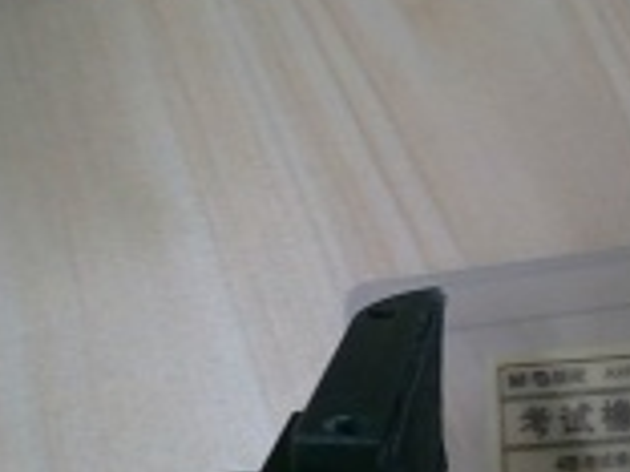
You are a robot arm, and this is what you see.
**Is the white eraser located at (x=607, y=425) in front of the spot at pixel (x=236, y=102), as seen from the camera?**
yep

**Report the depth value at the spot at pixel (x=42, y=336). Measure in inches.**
About 6.5 in from the camera.

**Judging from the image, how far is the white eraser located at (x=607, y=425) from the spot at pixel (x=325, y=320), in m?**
Straight line: 0.053 m.

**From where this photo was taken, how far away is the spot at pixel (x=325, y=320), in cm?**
The spot at pixel (x=325, y=320) sits about 15.1 cm away.

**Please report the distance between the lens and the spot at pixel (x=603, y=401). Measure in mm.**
It's roughly 117 mm from the lens.

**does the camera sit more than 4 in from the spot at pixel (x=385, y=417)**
nope

